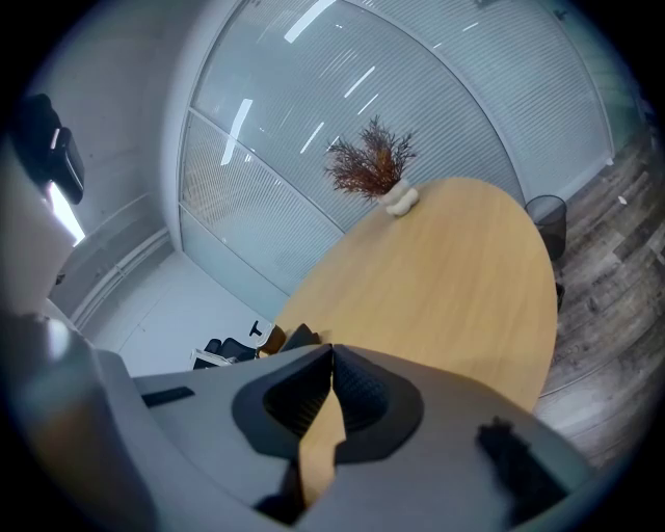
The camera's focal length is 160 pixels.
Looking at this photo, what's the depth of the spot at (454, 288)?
That's 15.6 cm.
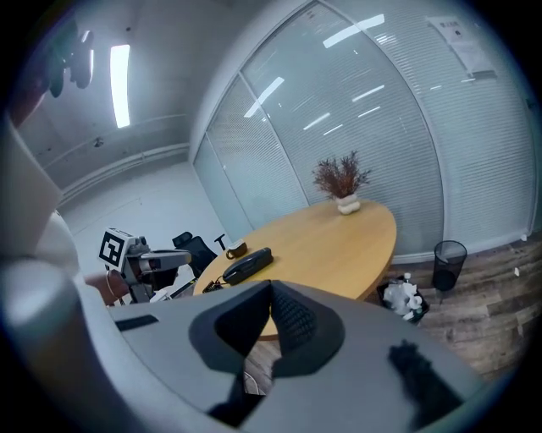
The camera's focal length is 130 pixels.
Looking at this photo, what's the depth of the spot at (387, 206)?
That's 75.1 cm.
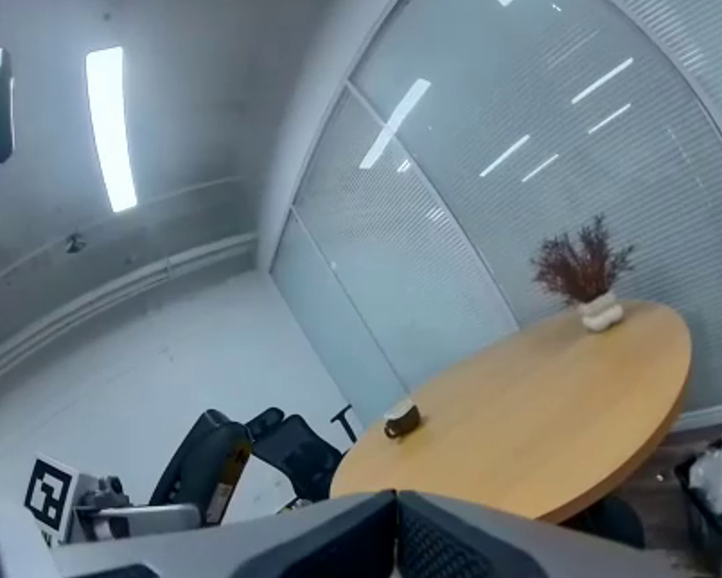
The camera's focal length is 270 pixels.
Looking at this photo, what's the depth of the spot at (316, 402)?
That's 264.7 cm.
